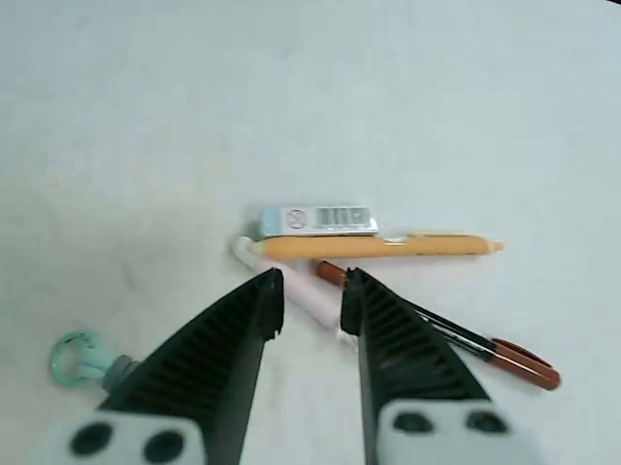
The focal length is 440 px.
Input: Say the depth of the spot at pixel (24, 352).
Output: ~20.9 cm
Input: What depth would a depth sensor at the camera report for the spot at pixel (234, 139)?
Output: ~28.2 cm
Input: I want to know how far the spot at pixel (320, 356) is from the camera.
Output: ~24.6 cm
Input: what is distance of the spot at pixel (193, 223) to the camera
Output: ~25.2 cm
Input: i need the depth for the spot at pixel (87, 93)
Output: ~26.1 cm
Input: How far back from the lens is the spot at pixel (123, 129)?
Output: ~26.0 cm
